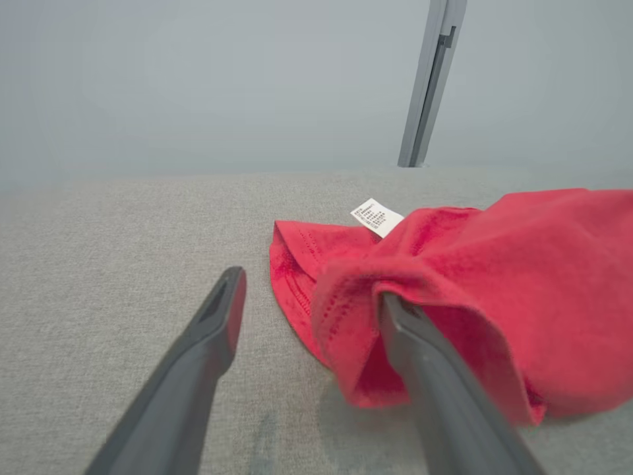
Q: Quick sanity check: pixel (305, 196) more than 20 in out from the camera?
A: nope
Q: Which one is more in the foreground, pixel (522, 251) or pixel (200, 154)?
A: pixel (522, 251)
Q: Where along the depth axis is pixel (419, 97), counting from the camera?
A: around 25.8 in
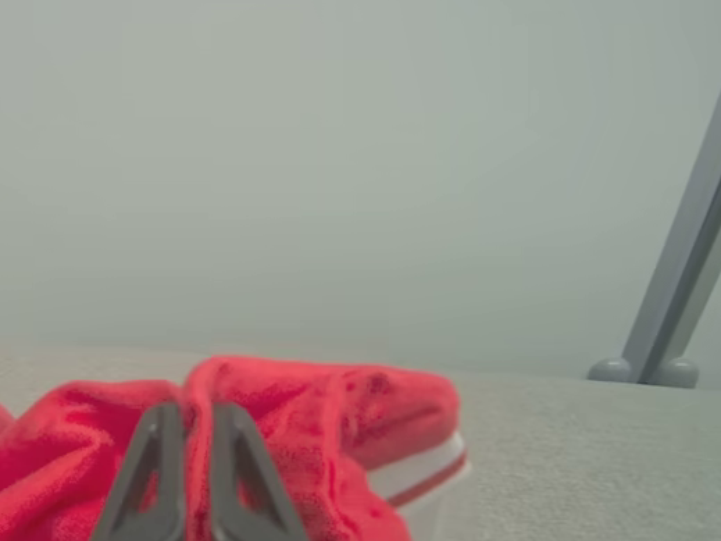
Q: Quick sanity check: pixel (220, 239) more than 12 in out from the camera?
A: yep
Q: Where along the depth axis is pixel (602, 302), counting from the camera?
A: around 29.3 in
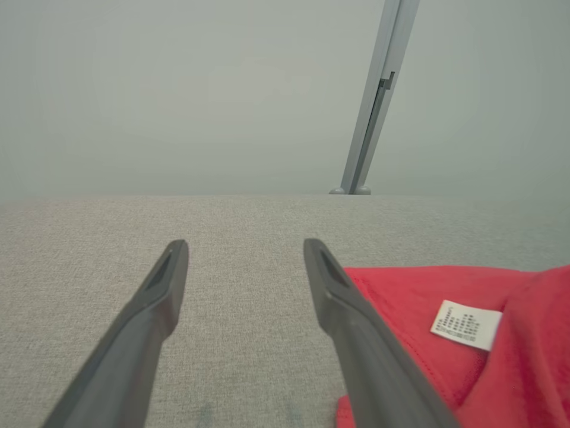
Q: Quick sanity check: pixel (195, 66) more than 10 in out from the camera?
A: yep
Q: Where along the depth axis is pixel (280, 308), counting from the camera?
A: around 8.8 in
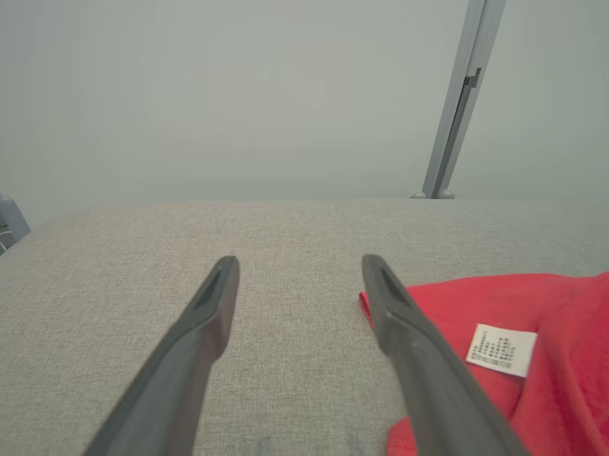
Q: Quick sanity check: pixel (147, 112) more than 40 in out from the camera?
A: nope
Q: Where along the depth axis is pixel (222, 282), counting from the camera?
A: around 3.5 in
